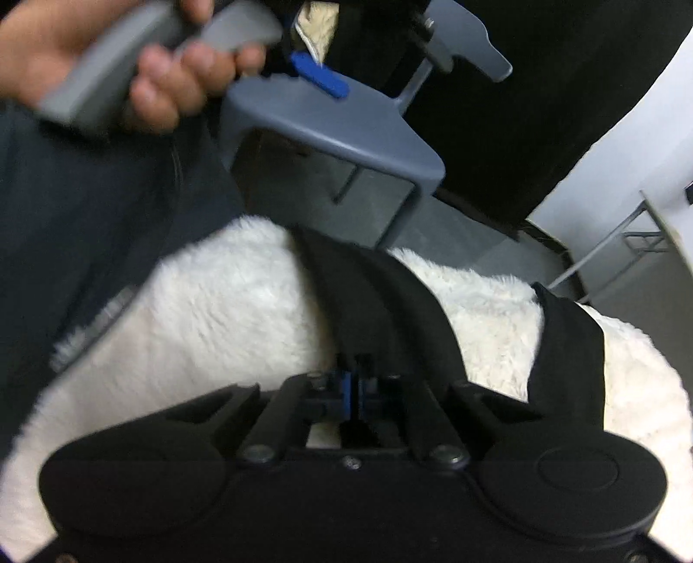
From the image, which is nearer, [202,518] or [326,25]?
[202,518]

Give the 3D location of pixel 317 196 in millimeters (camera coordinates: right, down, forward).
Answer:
(-127, -308, 1056)

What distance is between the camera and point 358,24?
1.976 feet

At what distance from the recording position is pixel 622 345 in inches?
11.50

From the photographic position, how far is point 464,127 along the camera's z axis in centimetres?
120.4

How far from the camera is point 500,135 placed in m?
1.20

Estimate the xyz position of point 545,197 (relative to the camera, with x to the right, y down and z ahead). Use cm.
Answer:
(100.6, -47.7, 144.0)

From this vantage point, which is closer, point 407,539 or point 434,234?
point 407,539

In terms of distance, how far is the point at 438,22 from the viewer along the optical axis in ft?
1.78

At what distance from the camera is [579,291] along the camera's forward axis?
1.63 m

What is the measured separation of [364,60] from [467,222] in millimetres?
950

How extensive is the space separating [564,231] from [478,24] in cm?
160.5

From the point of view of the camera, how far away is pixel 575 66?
33.19 inches

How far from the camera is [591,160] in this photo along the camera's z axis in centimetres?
130.1

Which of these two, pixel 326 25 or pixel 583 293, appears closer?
pixel 326 25

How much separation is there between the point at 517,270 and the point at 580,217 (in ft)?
2.31

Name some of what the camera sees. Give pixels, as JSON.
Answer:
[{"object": "black garment", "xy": [372, 303]}, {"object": "white fluffy cover", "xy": [225, 303]}]

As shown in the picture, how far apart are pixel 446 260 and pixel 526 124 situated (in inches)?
28.87
